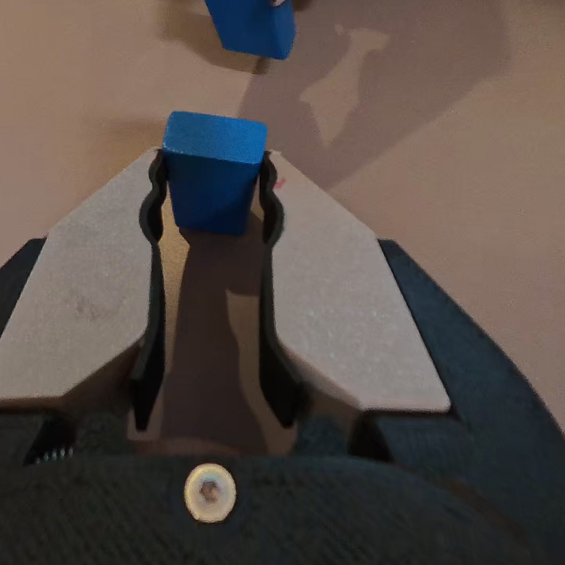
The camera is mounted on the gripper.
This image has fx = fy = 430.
Operator: Distance of the blue pillar block located at [210, 174] from the lens?
(a) 3.9 centimeters (b) 7.0 centimeters (c) 22.3 centimeters (d) 12.5 centimeters
Robot: (d) 12.5 centimeters
Operator: How much distance separates the camera from the spot at [26, 425]?
(a) 2.8 centimeters (b) 6.0 centimeters (c) 4.1 centimeters (d) 8.9 centimeters
Robot: (b) 6.0 centimeters
Operator: Is it more than 7.5 centimeters from the camera to the spot at [37, 157]?
(a) No (b) Yes
Robot: (b) Yes
Operator: How far from the camera would you say the spot at [336, 101] is?
(a) 40.7 centimeters (b) 4.5 centimeters (c) 19.5 centimeters (d) 9.4 centimeters
Robot: (c) 19.5 centimeters
Operator: how much further is the spot at [393, 31] than the spot at [23, 322] from the cam
(a) 27.9 centimeters (b) 6.6 centimeters (c) 13.5 centimeters
Robot: (c) 13.5 centimeters
Operator: What depth would a depth sensor at the camera report for the spot at [200, 127]?
(a) 11.8 centimeters (b) 6.7 centimeters
Robot: (a) 11.8 centimeters
